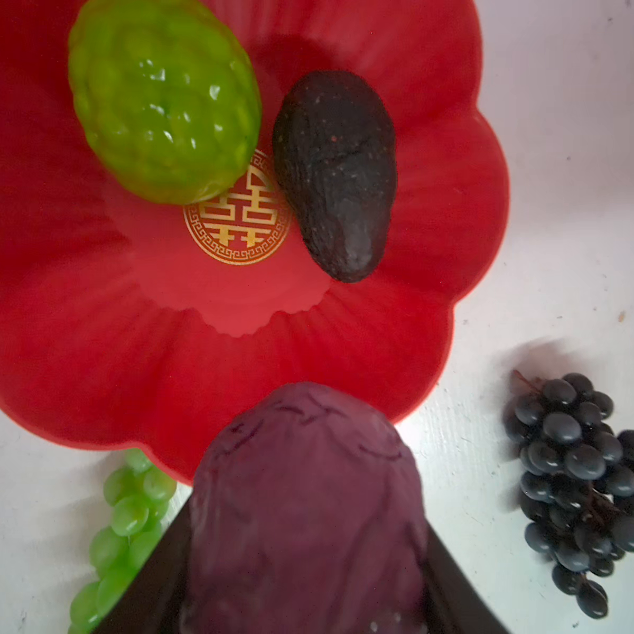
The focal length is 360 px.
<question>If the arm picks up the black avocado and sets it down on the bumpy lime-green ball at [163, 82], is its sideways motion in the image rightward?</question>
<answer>no</answer>
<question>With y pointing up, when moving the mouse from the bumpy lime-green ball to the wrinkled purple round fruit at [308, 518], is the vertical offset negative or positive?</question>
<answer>negative</answer>
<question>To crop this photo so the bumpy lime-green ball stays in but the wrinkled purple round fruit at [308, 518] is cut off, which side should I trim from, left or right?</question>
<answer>right</answer>
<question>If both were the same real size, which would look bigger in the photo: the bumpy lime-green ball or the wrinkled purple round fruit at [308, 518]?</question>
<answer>the wrinkled purple round fruit</answer>
